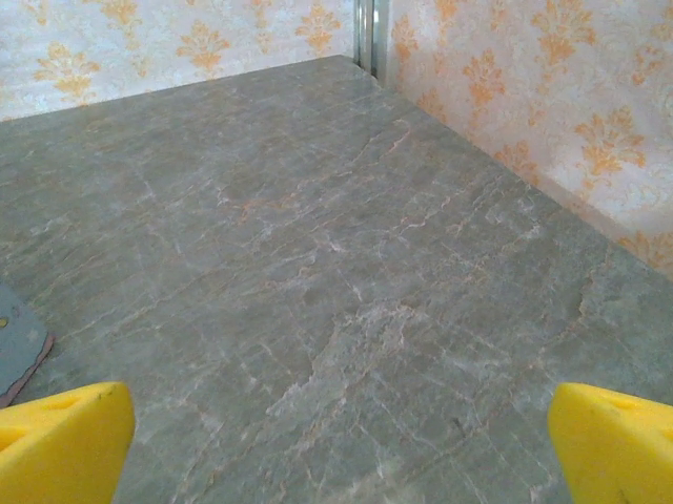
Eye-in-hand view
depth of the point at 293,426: 19 cm
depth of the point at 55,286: 26 cm
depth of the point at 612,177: 31 cm
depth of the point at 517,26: 34 cm
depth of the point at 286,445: 18 cm
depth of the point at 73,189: 33 cm
